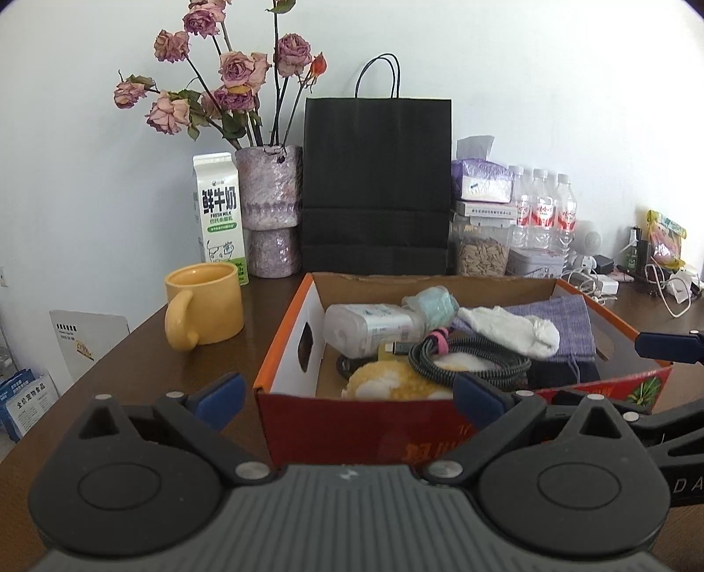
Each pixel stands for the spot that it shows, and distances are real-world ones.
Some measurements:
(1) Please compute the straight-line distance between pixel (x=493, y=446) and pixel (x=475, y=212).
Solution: around 48.5 cm
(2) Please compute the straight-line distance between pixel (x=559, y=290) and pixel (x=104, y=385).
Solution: around 55.0 cm
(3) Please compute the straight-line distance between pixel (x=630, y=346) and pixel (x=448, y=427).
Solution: around 21.8 cm
